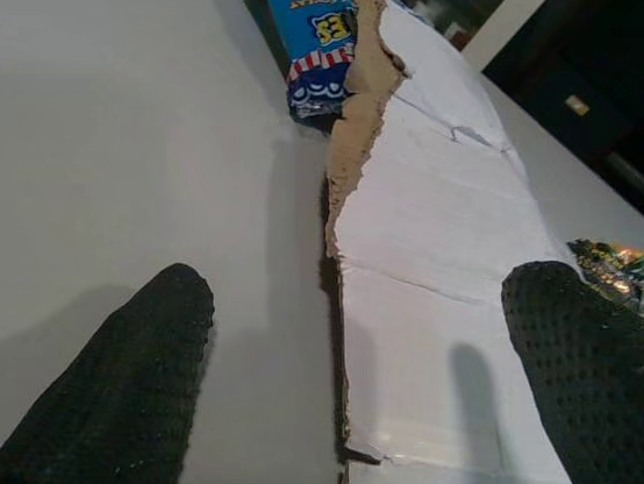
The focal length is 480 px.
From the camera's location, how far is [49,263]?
0.096m

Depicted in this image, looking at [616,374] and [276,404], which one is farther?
[276,404]

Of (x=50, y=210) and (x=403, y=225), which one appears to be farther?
(x=403, y=225)

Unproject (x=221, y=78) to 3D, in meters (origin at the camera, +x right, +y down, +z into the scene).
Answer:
(-0.038, -0.062, 0.180)

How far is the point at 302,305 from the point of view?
129 mm

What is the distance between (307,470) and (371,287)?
0.050 metres

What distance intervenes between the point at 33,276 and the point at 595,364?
101mm

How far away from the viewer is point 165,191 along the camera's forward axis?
127mm

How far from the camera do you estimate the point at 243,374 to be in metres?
0.105

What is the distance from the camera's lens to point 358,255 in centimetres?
13.5

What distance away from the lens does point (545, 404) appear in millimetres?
82

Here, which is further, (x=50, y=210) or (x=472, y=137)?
(x=472, y=137)

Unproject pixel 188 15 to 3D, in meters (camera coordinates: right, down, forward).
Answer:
(-0.055, -0.094, 0.198)

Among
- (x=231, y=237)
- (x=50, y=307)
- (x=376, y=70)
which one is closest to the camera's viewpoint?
(x=50, y=307)

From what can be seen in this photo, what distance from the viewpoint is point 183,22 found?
0.191 meters

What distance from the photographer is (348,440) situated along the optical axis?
0.103 m

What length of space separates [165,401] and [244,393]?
1.22 inches

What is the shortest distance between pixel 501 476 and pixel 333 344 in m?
0.053

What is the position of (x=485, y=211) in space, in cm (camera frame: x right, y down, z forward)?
(6.4, -1.2, 18.8)

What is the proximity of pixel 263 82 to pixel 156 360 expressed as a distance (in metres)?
0.154

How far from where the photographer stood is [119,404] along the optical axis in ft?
0.198

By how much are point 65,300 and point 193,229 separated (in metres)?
0.039

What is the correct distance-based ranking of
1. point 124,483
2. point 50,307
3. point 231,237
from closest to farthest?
point 124,483 < point 50,307 < point 231,237
